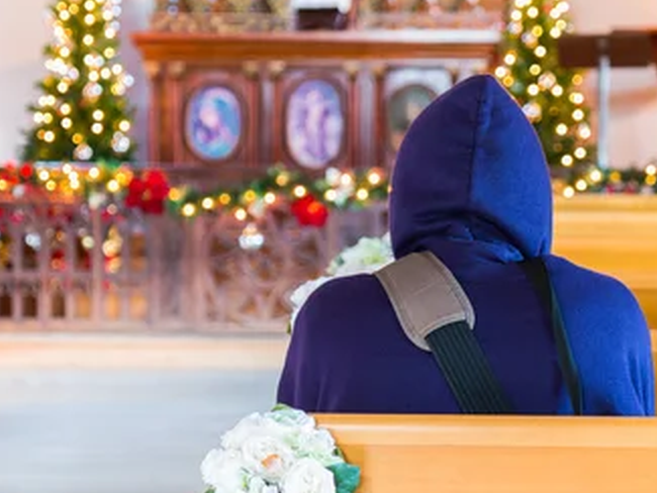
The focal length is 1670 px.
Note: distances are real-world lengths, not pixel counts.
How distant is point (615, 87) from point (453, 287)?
1474 cm

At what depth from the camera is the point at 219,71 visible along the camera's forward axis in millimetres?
15938

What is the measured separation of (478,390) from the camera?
2506 mm

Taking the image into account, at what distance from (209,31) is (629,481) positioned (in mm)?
13831

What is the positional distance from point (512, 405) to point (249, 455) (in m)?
0.51

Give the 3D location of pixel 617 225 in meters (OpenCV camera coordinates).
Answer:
(1.16, -0.08, 6.63)

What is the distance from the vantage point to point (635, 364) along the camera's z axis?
2601 millimetres

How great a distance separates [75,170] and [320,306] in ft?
33.7

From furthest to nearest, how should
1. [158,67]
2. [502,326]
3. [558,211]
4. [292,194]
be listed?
[158,67]
[292,194]
[558,211]
[502,326]

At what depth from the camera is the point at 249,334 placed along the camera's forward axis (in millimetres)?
9443

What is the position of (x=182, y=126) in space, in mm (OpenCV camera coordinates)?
(-1371, -1137, 15886)

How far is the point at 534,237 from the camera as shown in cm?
263

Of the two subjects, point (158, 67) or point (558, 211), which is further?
point (158, 67)

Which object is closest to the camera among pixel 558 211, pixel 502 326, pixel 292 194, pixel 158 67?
pixel 502 326

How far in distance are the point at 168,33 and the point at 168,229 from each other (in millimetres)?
6472

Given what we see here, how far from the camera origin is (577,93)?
1560 cm

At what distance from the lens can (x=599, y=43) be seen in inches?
527

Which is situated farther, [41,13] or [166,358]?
[41,13]

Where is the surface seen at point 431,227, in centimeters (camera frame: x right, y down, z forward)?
(16, -3, 262)

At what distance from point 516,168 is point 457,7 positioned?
14573 millimetres

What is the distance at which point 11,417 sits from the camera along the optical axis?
746 cm

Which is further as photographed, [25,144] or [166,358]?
[25,144]

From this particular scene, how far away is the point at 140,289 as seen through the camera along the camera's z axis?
999 centimetres
